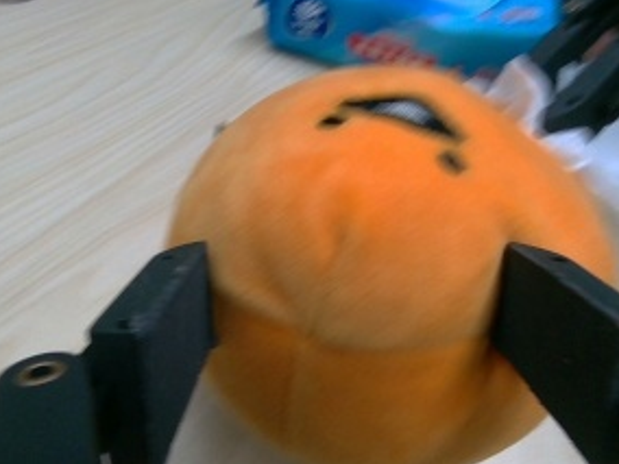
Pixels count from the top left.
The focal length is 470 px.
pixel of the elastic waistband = not found
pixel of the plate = no plate in view
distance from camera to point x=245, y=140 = 9.8 cm
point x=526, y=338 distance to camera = 8.0 cm
